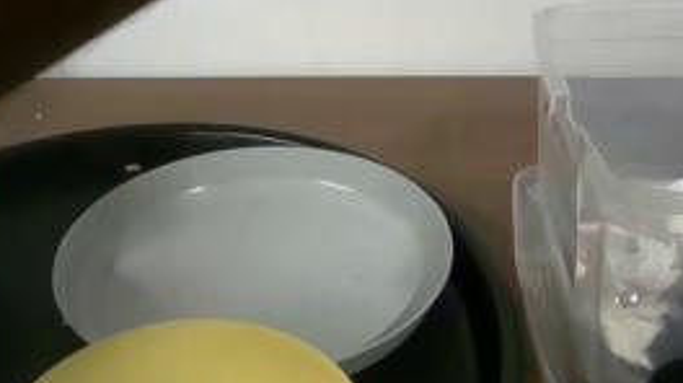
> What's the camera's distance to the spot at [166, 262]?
419 mm, roughly.
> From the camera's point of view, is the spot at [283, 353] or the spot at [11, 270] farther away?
It would be the spot at [11, 270].
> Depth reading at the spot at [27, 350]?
I'd say 367 mm.
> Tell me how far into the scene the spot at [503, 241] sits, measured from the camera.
439 mm, roughly.
